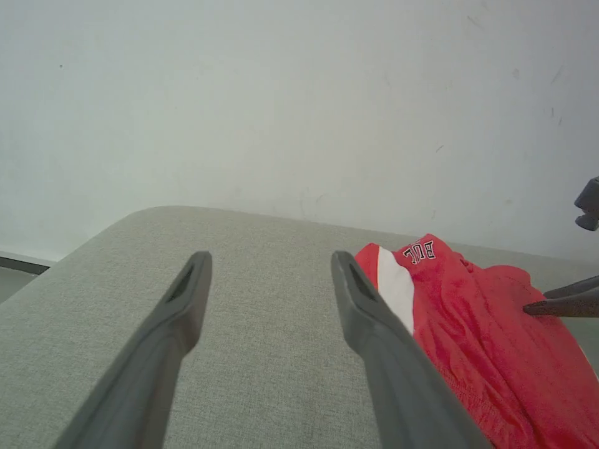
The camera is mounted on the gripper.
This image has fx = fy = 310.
Prompt: depth check: the surface at (210,128) vs the surface at (26,353), which is farther
Response: the surface at (210,128)

Prompt: Please report how much more distance separates the camera from the surface at (333,215) than from the surface at (48,304). (in centimetres)
Response: about 35.8 cm

Prompt: Is it the case that the surface at (253,318) lies farther from the camera than the surface at (365,201)?
Response: no

Prompt: How far off is the surface at (253,318) from the surface at (26,353) in centimetres?
Response: about 20.0 cm

Prompt: Give the depth of the surface at (387,178) relative to the camera. (in centimetres)
Response: about 60.0 cm

Prompt: Tell me how far it is between the surface at (210,128) and the surface at (387,178). (in centimetres)
Response: about 36.3 cm

